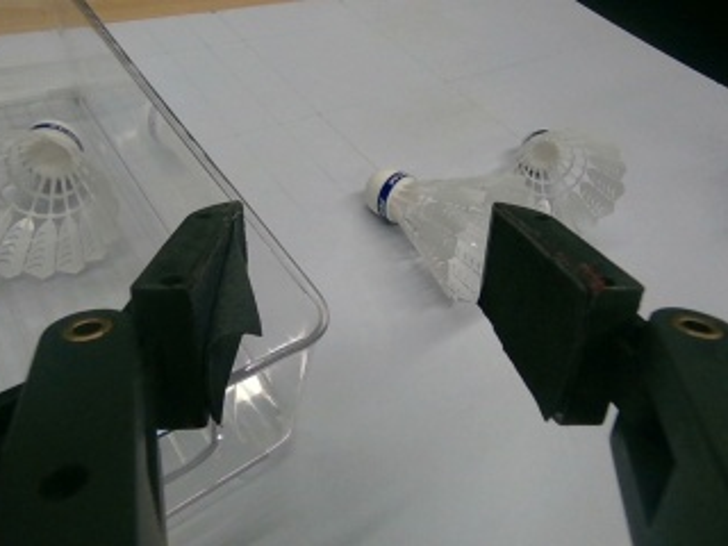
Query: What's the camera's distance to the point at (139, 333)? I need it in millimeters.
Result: 75
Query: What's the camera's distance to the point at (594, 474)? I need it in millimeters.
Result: 198
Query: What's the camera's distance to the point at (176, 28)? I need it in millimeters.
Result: 359
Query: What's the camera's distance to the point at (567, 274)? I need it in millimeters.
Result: 84
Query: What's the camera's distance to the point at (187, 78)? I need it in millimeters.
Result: 320
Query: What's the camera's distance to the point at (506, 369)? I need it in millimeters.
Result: 222
